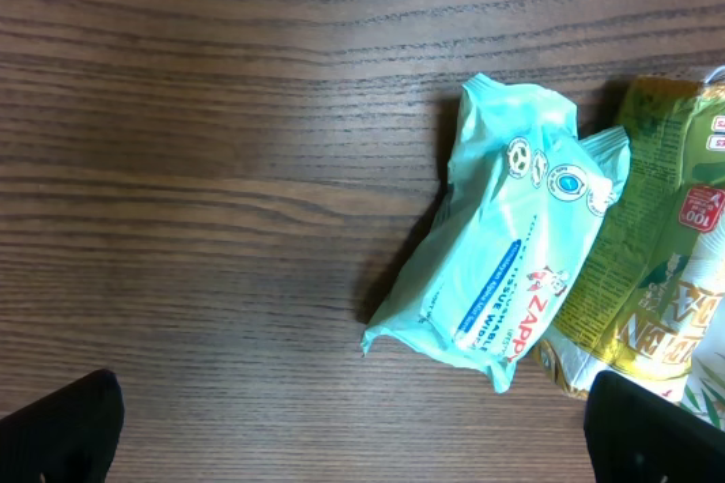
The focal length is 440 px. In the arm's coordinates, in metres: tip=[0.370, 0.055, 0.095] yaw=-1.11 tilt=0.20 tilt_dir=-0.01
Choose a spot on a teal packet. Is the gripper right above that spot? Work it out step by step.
Teal packet: pixel (536, 181)
Where the gripper would land: (322, 250)
Gap right in the image ≈ 0.076 m
Gap up in the image ≈ 0.036 m
Image right, in the arm's axes = (cos(yaw), sin(yaw)) = (cos(-1.11), sin(-1.11)) = (0.445, -0.896)
Image up, in the arm's axes = (-sin(yaw), cos(yaw)) = (0.896, 0.445)
Move = gap right × image right + gap up × image up = 0.076 × (0.445, -0.896) + 0.036 × (0.896, 0.445) = (0.066, -0.052) m
New position = tip + move = (0.370, 0.055) + (0.066, -0.052) = (0.436, 0.003) m
Length of the move = √(0.066² + (-0.052)²) = 0.084 m
Lined up (within 0.02 m)? 0.084 ≥ 0.02, so no
